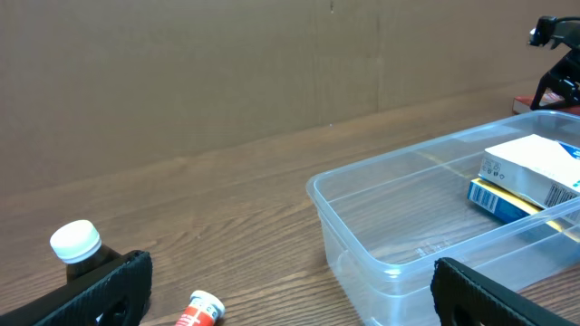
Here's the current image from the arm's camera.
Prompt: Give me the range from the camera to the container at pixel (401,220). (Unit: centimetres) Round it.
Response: 35 cm

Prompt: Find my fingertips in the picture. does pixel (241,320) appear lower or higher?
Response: lower

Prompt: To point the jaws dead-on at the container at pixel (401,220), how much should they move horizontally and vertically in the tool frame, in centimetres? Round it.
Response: right 13 cm and down 14 cm

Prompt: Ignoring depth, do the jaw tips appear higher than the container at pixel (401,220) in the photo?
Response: no

